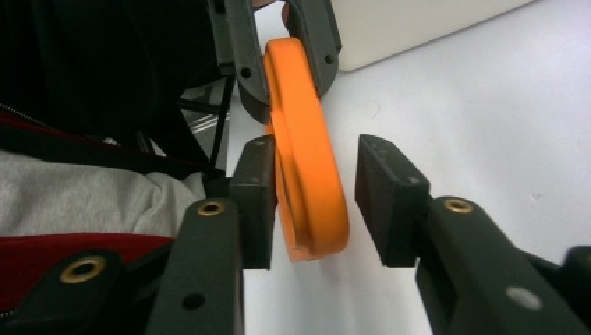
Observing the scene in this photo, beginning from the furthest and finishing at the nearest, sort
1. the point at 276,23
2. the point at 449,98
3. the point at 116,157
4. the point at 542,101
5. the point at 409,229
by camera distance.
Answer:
the point at 276,23 > the point at 116,157 > the point at 449,98 > the point at 542,101 > the point at 409,229

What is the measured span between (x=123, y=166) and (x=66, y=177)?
0.209 ft

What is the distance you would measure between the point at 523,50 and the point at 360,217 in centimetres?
20.1

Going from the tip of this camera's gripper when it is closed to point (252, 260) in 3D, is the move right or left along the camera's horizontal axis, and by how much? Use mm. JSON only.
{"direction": "left", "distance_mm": 21}

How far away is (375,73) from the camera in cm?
31.4

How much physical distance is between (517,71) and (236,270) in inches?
11.55

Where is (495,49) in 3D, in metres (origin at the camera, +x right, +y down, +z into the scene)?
(0.180, -0.106, 0.270)

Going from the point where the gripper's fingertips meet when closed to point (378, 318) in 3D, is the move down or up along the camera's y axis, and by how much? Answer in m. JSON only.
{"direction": "down", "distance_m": 0.094}

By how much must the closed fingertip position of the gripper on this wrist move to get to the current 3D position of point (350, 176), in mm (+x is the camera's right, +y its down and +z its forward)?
(40, 2, 153)

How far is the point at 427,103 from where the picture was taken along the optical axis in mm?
271

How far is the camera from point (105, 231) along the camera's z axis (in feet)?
0.88

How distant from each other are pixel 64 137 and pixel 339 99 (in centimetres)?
26.4

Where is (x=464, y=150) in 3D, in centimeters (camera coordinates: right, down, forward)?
(13.3, -1.3, 23.6)

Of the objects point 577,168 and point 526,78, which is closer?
point 577,168

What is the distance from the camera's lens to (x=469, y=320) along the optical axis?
0.05 m

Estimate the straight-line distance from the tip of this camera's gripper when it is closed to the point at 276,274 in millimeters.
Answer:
158

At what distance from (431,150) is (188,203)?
251 mm

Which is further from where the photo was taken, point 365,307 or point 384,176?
point 365,307

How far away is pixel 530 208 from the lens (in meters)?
0.20

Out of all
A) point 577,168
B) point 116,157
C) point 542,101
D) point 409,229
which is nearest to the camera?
point 409,229

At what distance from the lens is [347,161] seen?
10.81 inches

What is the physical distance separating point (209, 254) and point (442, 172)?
21.8 centimetres

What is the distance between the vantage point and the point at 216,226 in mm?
69

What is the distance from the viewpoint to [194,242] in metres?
0.06

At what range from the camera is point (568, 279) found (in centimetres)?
5.9

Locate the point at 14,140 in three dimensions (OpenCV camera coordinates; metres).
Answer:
(-0.229, -0.022, 0.246)
